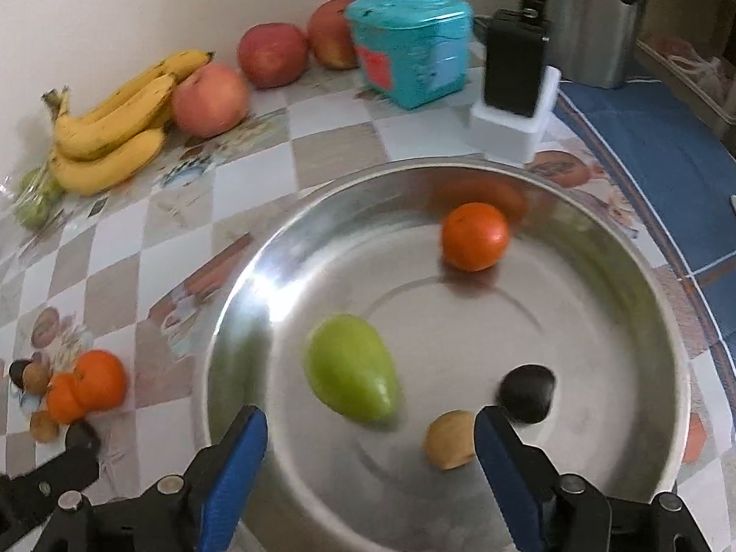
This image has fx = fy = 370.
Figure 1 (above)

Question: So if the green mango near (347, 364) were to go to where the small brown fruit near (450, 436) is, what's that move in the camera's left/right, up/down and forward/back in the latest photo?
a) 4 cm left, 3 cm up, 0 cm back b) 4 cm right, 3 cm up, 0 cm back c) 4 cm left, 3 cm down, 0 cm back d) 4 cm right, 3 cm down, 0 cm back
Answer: d) 4 cm right, 3 cm down, 0 cm back

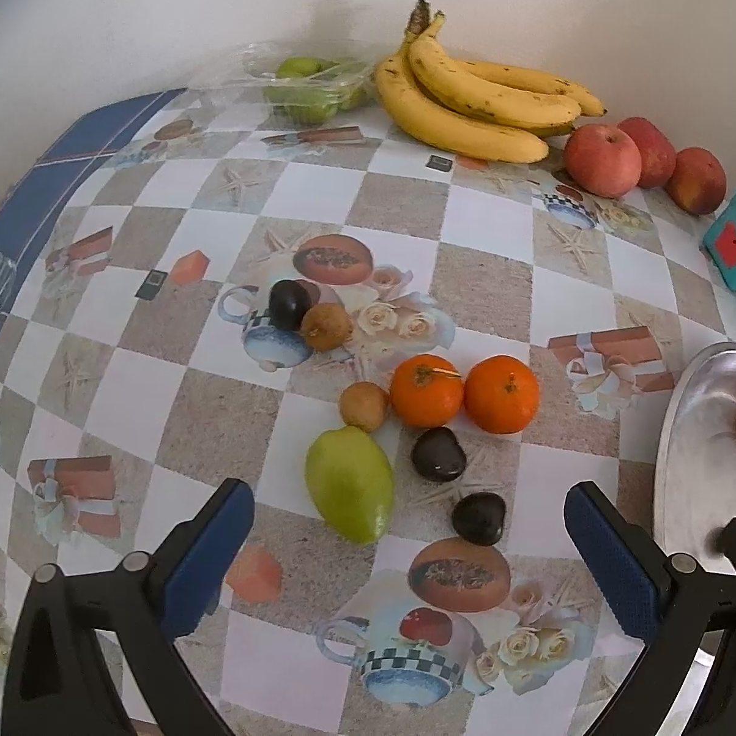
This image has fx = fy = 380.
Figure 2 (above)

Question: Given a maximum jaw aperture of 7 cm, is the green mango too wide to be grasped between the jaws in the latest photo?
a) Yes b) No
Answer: b) No

